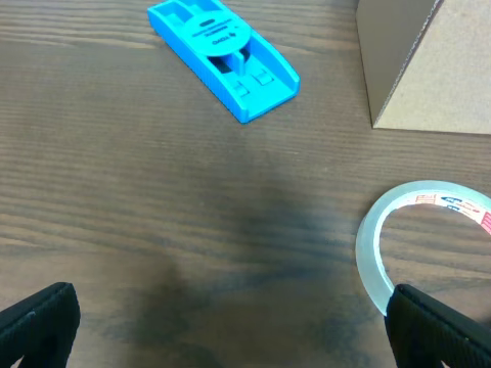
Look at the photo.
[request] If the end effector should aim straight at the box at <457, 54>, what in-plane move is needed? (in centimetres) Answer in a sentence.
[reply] Lining up the fingers on the box at <457, 54> means moving them 12.0 centimeters right and 5.8 centimeters up.
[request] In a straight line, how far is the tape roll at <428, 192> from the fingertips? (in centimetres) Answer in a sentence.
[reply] From the fingertips, the distance to the tape roll at <428, 192> comes to 15.8 centimeters.
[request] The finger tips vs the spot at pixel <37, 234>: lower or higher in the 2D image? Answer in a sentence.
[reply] The finger tips are lower in the 2D image.
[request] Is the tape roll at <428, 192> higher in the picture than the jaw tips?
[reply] Yes.
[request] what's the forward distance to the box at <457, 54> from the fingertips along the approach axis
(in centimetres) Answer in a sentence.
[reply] For the fingertips to be even with the box at <457, 54>, the arm must advance 11.5 centimeters.
